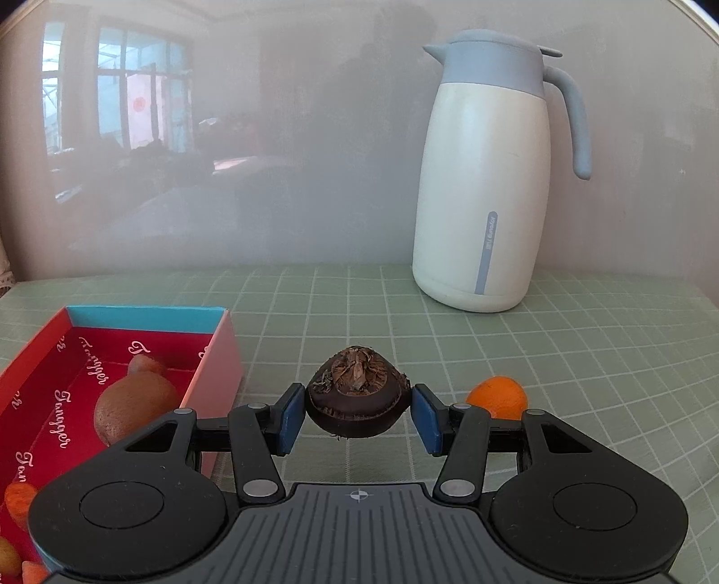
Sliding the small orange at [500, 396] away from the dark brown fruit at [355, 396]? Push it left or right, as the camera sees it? right
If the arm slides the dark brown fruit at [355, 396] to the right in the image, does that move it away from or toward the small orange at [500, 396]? toward
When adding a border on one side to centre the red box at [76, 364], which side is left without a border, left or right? right
